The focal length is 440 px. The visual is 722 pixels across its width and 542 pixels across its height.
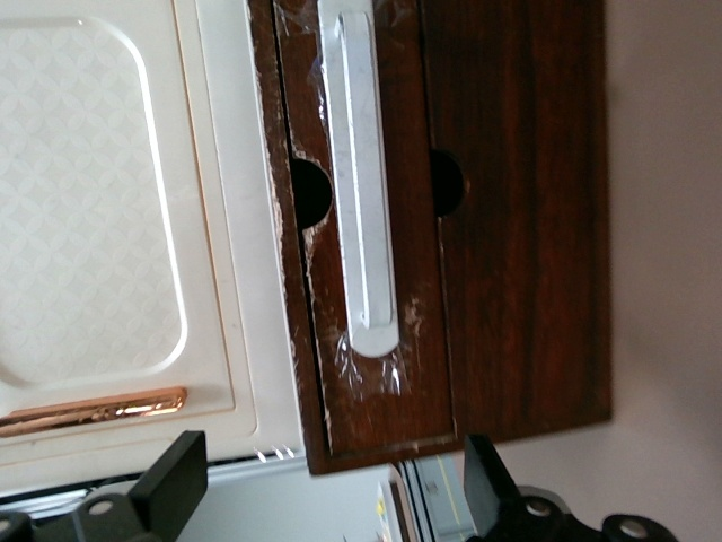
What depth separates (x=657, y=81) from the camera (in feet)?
0.75

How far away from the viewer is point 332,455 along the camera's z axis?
11.45 inches

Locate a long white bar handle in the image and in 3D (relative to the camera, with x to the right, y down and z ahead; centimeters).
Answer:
(359, 181), at (-0.3, -5.3, 24.3)

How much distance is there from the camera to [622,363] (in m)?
0.28

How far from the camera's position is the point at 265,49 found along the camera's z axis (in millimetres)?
240

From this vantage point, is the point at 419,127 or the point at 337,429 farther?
the point at 337,429

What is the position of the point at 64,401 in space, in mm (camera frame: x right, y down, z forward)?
(-185, 77, 268)

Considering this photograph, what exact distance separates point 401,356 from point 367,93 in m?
0.16

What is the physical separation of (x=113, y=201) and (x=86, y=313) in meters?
0.07

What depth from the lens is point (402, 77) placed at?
0.25 metres

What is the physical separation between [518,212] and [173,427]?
25.9cm

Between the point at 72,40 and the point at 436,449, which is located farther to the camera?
the point at 436,449

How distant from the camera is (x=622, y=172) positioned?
0.27m

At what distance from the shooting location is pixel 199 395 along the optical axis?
27.8cm

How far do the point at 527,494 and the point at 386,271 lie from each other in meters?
0.16

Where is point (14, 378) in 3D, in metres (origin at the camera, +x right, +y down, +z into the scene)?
(-0.212, 0.061, 0.263)

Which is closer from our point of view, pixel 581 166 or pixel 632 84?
pixel 632 84

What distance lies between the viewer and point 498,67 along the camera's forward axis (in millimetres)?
259

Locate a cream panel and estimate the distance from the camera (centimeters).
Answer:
[91,225], 25.5 centimeters
